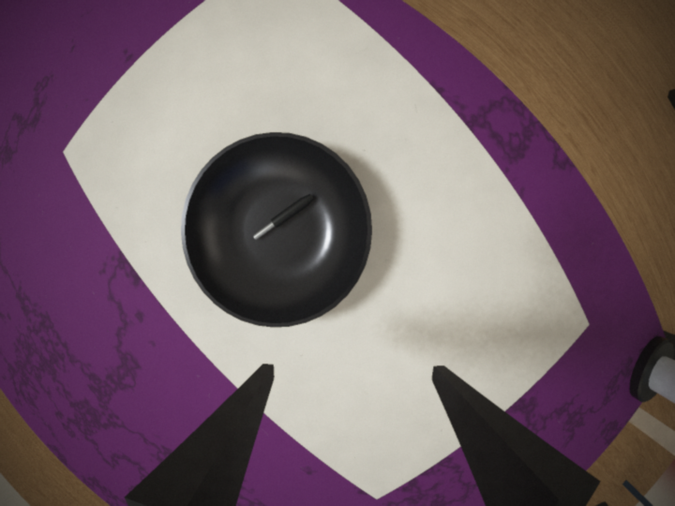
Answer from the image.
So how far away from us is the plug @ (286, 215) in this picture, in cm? 22 cm.
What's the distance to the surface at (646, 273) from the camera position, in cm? 118 cm.
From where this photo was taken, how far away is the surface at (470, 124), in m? 0.22 m.
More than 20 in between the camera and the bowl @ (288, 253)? No.
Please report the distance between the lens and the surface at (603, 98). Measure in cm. 108 cm.
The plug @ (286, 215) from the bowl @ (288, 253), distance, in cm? 3 cm.
